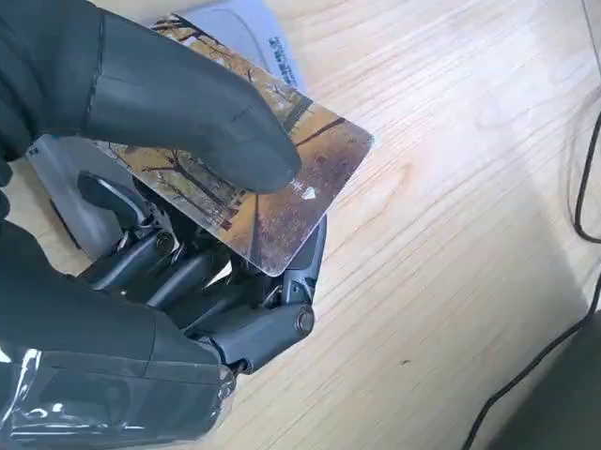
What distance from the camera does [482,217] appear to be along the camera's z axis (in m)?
0.303

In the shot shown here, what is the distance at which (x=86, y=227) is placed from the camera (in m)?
0.165

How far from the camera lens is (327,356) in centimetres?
24.0

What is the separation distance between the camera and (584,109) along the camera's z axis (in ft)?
1.194

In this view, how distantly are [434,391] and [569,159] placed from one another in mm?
232

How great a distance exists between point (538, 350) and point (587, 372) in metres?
0.037

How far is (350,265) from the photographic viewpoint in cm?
24.5

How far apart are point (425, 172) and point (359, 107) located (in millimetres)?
67

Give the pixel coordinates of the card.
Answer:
(299, 170)

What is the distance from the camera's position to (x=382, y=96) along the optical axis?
9.87 inches

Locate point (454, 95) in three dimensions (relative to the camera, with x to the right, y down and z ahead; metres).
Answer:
(0.105, -0.089, 0.282)

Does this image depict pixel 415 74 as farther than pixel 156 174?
Yes

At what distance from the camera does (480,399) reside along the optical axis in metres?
0.314

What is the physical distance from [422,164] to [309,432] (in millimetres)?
181

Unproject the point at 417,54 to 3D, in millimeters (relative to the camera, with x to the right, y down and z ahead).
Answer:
(74, -109, 262)

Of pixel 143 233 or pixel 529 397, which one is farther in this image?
pixel 529 397

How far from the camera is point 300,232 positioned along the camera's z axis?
0.402 ft
